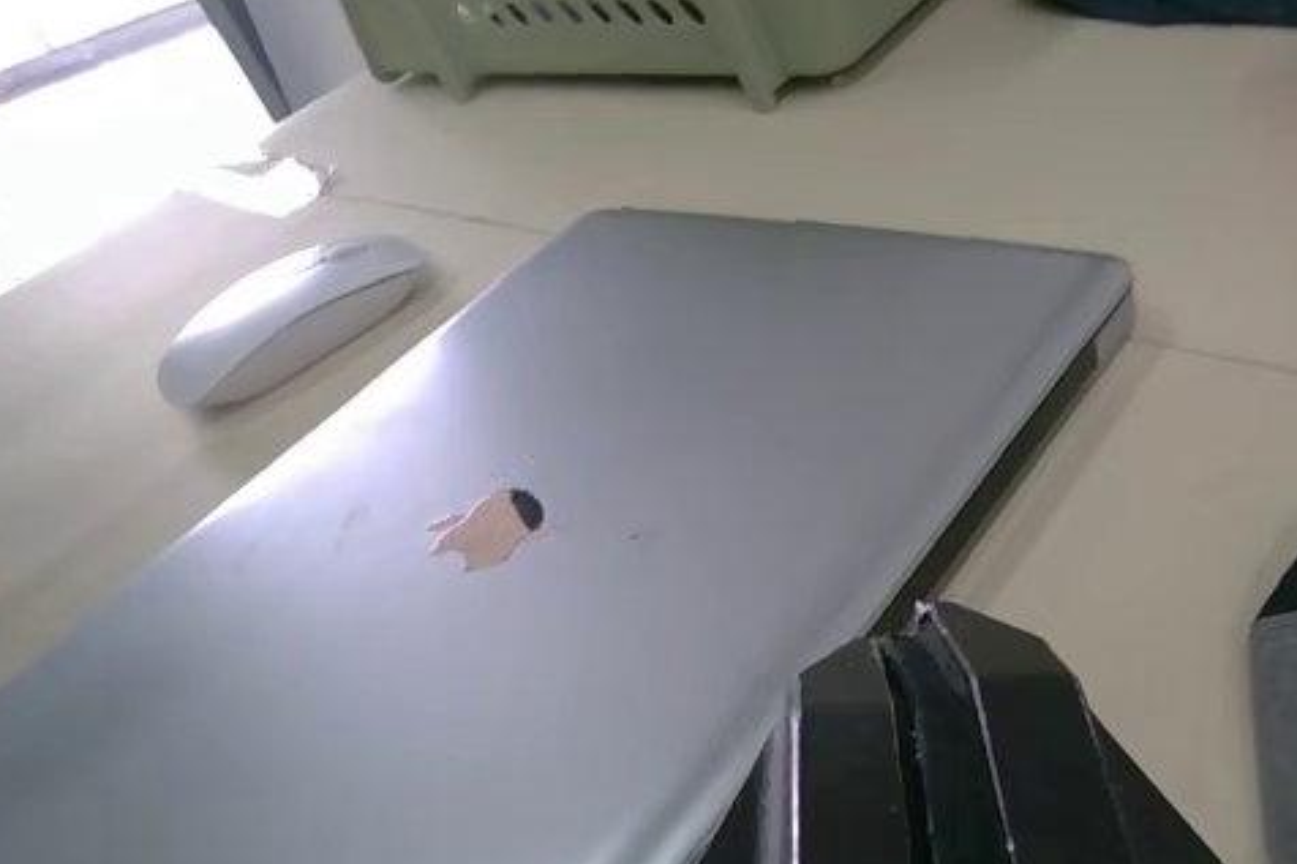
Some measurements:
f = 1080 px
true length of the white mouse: 11.0 centimeters.
